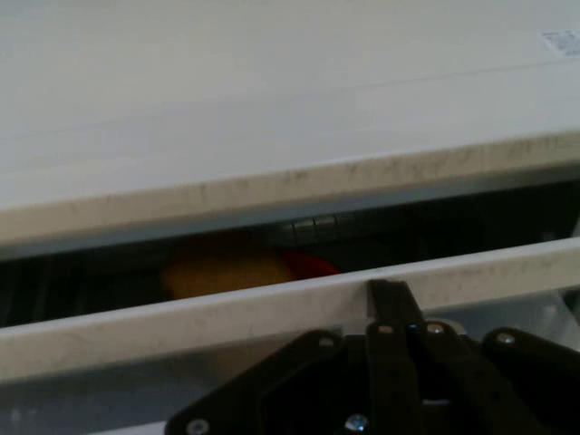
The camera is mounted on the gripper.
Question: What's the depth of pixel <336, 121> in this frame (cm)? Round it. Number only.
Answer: 24

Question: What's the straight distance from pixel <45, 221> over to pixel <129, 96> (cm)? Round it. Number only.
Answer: 8

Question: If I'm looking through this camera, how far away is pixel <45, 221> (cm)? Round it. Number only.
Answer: 21

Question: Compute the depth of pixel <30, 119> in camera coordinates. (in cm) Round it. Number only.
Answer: 26

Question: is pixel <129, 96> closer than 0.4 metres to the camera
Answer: yes

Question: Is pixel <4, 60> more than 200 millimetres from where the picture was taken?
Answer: yes

